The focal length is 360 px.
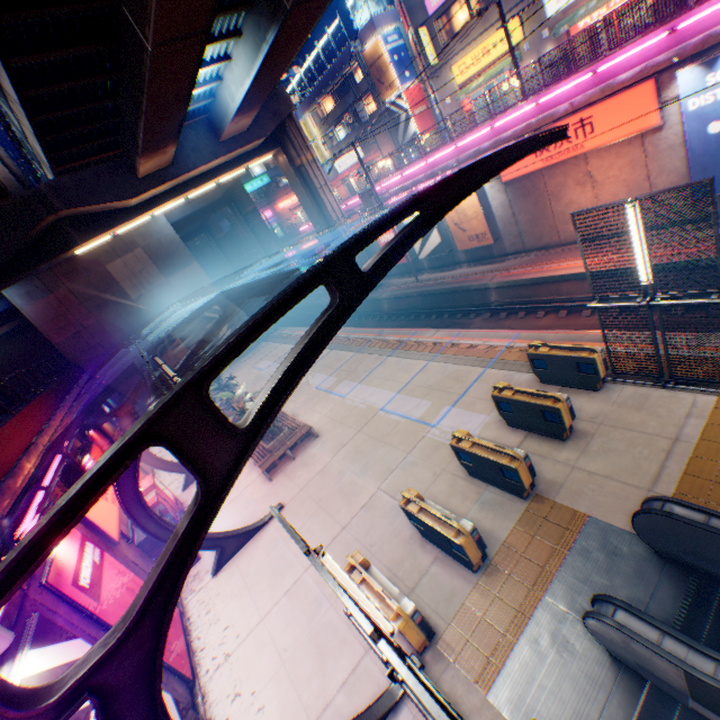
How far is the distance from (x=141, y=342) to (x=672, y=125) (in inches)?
894

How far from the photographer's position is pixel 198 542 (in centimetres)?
437

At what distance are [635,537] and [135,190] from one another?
25641 mm

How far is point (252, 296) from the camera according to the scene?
29.6 feet

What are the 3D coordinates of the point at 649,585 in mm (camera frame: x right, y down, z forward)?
(4929, 3838, 6125)

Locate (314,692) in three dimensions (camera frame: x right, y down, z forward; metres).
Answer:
(-0.93, 6.80, 7.37)

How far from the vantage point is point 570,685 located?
5.63 m

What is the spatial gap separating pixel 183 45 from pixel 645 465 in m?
17.4

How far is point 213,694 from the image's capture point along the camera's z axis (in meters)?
8.39

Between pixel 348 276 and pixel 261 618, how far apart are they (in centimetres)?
934

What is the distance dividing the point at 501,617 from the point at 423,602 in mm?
1639

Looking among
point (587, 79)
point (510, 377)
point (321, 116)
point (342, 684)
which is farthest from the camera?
point (321, 116)

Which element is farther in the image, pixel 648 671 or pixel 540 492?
pixel 540 492

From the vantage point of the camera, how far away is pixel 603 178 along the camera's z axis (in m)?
15.6

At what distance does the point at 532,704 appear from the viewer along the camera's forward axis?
567 centimetres

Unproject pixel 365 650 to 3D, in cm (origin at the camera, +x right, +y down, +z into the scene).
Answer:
(11, 609, 754)

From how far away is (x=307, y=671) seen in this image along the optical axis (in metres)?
7.78

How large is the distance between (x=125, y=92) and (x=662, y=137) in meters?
20.7

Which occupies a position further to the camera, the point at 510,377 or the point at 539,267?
the point at 539,267

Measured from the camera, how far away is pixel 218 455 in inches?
177

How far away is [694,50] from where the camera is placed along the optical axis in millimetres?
11523

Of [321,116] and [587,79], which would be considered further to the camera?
[321,116]

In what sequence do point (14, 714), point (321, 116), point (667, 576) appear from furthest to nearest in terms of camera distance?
1. point (321, 116)
2. point (667, 576)
3. point (14, 714)
